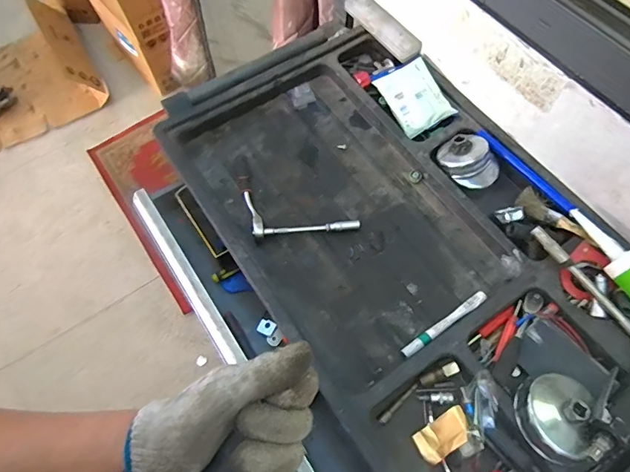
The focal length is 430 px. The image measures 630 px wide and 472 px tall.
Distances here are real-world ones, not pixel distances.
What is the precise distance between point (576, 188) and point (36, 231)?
172.4 cm

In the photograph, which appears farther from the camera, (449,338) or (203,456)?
(449,338)

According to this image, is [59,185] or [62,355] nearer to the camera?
[62,355]

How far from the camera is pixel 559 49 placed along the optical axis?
21.10 inches

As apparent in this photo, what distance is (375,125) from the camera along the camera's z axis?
2.435 feet

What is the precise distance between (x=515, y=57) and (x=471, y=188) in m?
0.191

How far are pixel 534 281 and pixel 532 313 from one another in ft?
0.146

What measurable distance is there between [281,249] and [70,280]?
4.013 feet

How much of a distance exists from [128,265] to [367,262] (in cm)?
121.8

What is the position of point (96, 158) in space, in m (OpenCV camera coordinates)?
(-0.868, -0.309, 1.727)

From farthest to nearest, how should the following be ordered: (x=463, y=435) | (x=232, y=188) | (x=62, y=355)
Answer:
(x=62, y=355) > (x=232, y=188) > (x=463, y=435)

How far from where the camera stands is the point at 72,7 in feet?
7.007

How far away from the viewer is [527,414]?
48.5cm

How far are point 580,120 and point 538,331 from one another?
0.918ft

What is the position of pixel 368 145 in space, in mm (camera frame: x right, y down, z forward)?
(92, -153, 732)

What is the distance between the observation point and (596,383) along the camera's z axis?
51.4cm

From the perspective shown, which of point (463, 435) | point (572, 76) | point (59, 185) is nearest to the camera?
point (463, 435)

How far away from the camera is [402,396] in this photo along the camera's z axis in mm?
539

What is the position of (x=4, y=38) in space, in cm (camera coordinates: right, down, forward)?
(-158.5, -100.9, 221.4)

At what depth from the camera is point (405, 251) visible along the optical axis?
2.104ft

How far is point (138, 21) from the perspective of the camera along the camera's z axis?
5.297 ft

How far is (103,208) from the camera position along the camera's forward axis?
5.510 ft

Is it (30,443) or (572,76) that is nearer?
(30,443)
